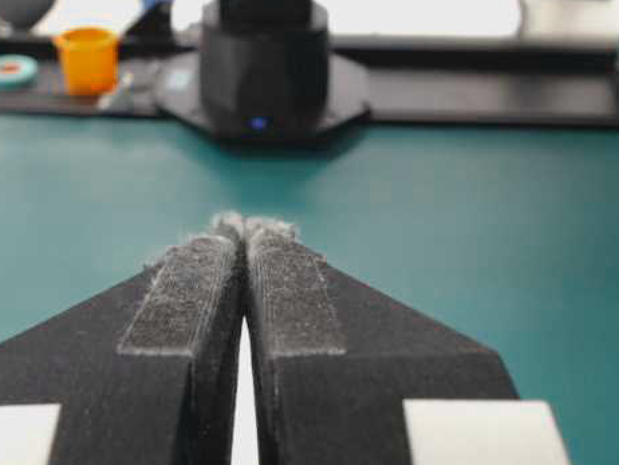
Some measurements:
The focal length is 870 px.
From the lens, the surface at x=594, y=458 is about 50.4cm away.
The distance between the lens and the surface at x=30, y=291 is 59.6cm.
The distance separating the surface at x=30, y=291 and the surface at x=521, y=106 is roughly 52.3cm.
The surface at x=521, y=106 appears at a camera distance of 88.1cm.
